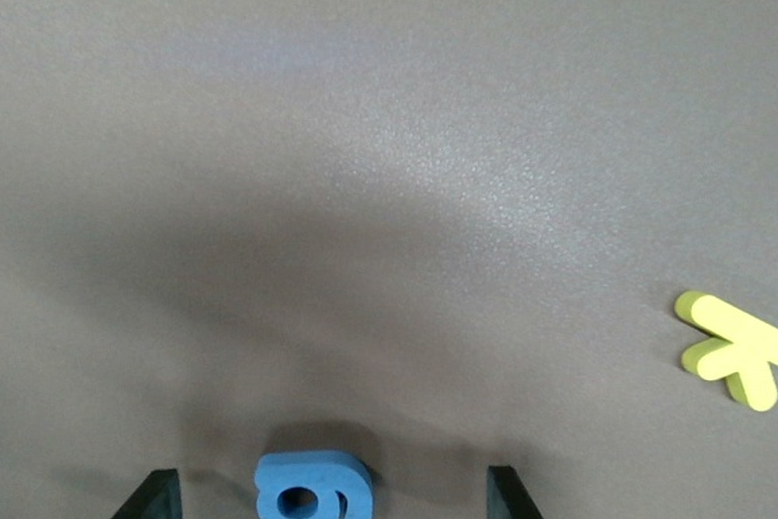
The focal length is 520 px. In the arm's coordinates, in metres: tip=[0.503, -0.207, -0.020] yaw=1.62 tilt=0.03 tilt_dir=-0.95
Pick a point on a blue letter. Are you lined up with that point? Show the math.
Blue letter: at (314, 492)
Where the gripper would land: (335, 477)
Error right in the image ~ -0.005 m
Error up in the image ~ 0.001 m
Image right, in the arm's axes = (cos(yaw), sin(yaw)) = (cos(1.62), sin(1.62)) = (-0.049, 0.999)
Image up, in the arm's axes = (-sin(yaw), cos(yaw)) = (-0.999, -0.049)
Move = error right * image right + error up * image up = -0.005 * (-0.049, 0.999) + 0.001 * (-0.999, -0.049) = (-0.001, -0.005) m
Goal = tip + move = (0.503, -0.207) + (-0.001, -0.005) = (0.502, -0.212) m
Length of the move = sqrt((-0.001)**2 + (-0.005)**2) = 0.005 m
Lined up (within 0.02 m)? 0.005 < 0.02, so yes
